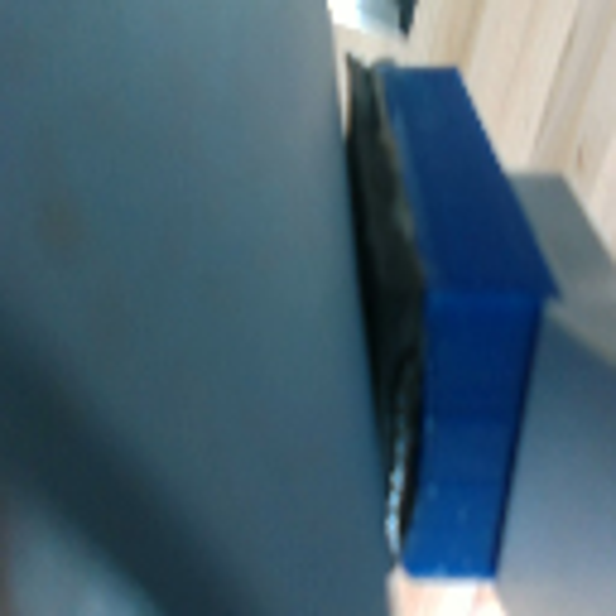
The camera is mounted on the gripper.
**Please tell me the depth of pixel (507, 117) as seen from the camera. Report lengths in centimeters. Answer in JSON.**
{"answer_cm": 42.9}

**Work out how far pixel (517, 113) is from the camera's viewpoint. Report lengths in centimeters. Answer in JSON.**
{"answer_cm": 42.9}

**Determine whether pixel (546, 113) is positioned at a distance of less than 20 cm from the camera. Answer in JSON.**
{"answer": false}

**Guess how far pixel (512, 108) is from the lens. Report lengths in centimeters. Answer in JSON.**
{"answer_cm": 42.7}

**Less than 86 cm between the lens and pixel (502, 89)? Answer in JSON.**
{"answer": true}

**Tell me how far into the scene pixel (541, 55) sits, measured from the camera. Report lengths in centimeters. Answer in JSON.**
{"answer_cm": 41.5}

